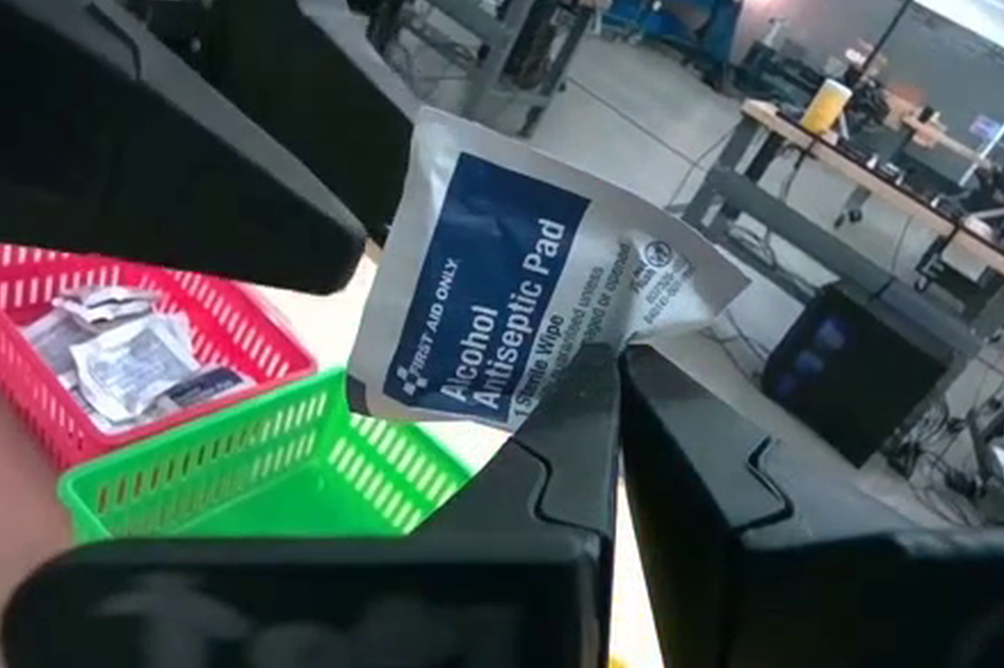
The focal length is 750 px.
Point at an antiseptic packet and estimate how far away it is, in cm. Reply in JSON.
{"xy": [475, 318], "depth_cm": 10.5}
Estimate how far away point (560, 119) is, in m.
4.200
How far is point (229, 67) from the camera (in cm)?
15.4
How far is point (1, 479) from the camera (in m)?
0.308
